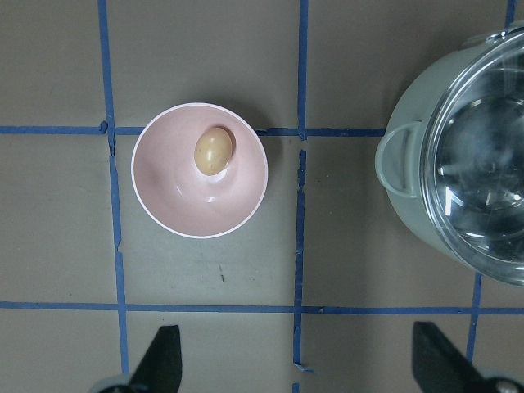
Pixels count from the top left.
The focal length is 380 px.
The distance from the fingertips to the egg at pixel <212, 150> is 30.9 centimeters.
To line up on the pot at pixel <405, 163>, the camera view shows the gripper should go up.
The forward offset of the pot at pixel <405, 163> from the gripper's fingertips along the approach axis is 20.5 centimeters.
